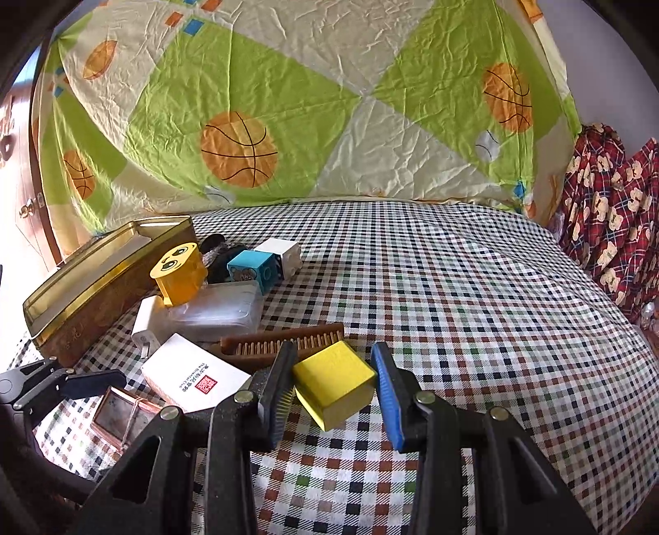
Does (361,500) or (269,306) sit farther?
(269,306)

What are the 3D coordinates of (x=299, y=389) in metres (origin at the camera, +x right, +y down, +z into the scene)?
(-0.014, 0.045, 0.100)

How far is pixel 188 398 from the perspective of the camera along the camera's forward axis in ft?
0.37

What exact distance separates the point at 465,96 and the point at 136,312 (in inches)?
24.06

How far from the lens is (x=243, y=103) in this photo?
0.35 meters

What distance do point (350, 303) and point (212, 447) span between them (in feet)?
0.59

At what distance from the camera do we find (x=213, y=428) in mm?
60

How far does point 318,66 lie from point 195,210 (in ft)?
1.30

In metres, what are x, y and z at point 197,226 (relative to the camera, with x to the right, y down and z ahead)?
(-0.259, -0.110, 0.428)

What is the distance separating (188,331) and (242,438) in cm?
14.6

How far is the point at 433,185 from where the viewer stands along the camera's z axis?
17.09 inches

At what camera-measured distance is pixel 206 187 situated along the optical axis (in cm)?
44.8

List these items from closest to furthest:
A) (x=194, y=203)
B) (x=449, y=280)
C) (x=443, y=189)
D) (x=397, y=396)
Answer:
1. (x=397, y=396)
2. (x=449, y=280)
3. (x=443, y=189)
4. (x=194, y=203)

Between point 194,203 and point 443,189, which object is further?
point 194,203

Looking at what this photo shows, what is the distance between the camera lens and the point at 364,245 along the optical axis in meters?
0.32

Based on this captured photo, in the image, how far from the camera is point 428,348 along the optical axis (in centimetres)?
17.3

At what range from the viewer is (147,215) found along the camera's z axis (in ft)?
1.60
